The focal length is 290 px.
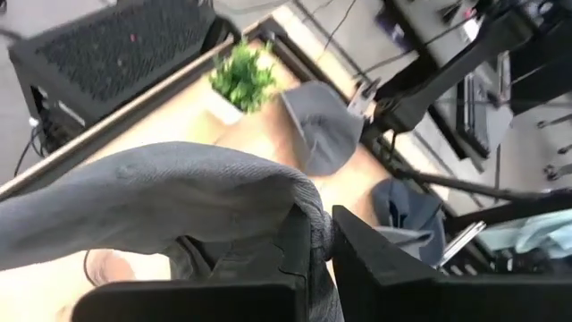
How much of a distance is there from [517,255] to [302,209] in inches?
40.58

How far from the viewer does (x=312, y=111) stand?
2.175 ft

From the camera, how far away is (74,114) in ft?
2.401

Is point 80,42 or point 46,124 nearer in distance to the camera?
point 80,42

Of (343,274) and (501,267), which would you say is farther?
(501,267)

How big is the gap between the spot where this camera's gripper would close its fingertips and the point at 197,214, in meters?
0.050

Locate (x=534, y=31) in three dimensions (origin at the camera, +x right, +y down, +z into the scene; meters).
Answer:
(0.449, -0.241, 0.523)

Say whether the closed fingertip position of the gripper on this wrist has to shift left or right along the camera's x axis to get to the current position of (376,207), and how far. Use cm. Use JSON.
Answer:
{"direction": "right", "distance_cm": 19.8}

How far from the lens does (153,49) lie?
0.842 meters

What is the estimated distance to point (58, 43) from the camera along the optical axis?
711 mm

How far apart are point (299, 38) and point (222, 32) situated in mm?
229

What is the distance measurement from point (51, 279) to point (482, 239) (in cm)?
101.6

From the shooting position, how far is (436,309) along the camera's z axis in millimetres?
37

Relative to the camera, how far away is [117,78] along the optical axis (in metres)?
0.757

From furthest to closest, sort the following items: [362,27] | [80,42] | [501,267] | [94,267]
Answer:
[362,27], [501,267], [80,42], [94,267]

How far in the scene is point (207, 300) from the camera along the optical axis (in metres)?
0.036

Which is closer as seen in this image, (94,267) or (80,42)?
(94,267)

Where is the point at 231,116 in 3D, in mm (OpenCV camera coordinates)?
(-102, -86, 526)

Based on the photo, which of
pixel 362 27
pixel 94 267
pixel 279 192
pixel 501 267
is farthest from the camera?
pixel 362 27

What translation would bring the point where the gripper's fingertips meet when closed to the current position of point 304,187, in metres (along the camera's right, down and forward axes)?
(-0.004, -0.011, -0.006)

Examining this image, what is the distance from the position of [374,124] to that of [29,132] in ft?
4.053

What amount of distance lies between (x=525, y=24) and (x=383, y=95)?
404 millimetres

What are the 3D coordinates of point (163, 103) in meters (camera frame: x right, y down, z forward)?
(-0.217, -0.105, 0.499)

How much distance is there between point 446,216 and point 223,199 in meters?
0.860

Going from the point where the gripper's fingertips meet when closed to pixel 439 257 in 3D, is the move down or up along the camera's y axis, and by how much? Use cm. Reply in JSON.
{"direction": "down", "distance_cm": 19.9}

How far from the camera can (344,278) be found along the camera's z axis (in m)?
0.078

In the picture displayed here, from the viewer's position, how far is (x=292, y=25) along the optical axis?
2.536 ft
